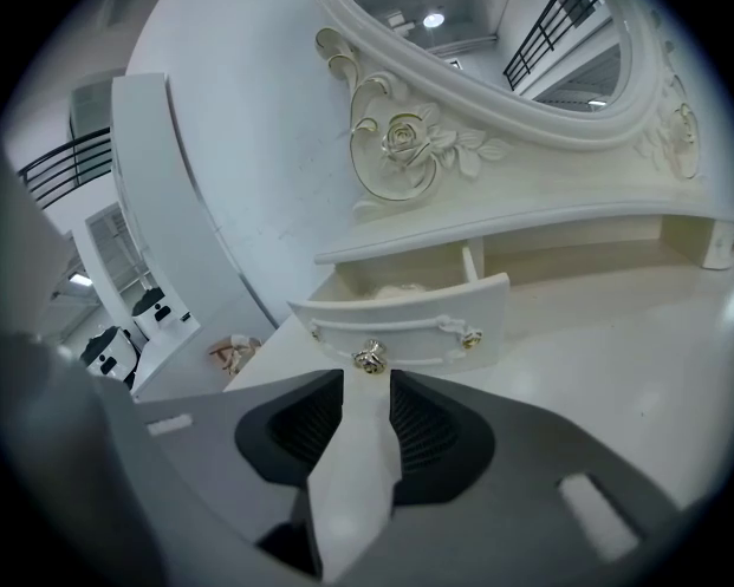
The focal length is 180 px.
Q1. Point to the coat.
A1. not in view

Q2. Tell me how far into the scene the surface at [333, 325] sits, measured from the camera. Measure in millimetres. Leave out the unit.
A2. 145

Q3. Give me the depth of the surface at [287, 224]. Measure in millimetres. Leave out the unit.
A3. 452

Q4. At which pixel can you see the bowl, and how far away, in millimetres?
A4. no bowl visible

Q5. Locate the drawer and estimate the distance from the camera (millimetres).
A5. [406, 320], 114 mm

